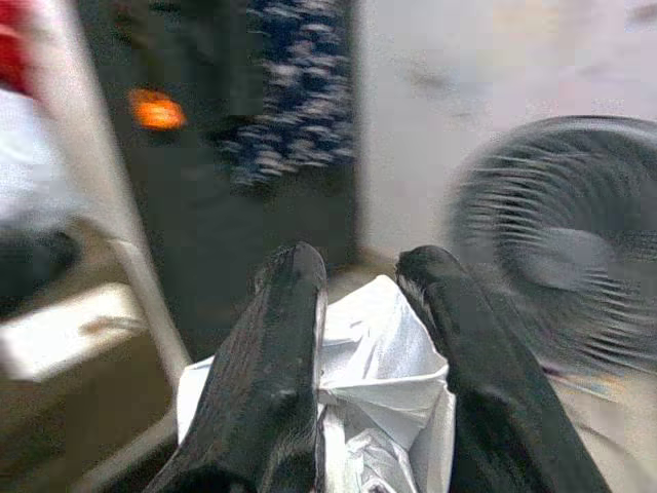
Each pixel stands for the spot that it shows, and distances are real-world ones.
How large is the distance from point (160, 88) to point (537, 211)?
0.78 meters

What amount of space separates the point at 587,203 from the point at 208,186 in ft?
2.71

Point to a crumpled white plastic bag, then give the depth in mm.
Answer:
[374,371], 79 mm

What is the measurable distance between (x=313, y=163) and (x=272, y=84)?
0.789 feet

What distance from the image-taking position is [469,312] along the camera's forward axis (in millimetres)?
71

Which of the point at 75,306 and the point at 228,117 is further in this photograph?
the point at 228,117

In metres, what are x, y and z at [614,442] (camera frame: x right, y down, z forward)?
(0.620, 0.431, 0.901)

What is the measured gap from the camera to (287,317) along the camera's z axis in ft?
0.22

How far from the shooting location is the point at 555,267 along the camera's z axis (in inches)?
16.48

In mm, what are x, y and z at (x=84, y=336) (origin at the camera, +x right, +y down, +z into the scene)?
(-225, 87, 387)

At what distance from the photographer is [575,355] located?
1.392 ft

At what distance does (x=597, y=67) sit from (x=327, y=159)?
676 mm

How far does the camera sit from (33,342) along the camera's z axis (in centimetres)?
36.1

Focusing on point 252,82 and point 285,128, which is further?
point 285,128

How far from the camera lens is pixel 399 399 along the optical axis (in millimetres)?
67

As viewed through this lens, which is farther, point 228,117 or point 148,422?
point 228,117

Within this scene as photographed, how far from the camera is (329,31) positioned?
41.60 inches

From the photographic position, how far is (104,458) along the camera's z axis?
1.329 feet
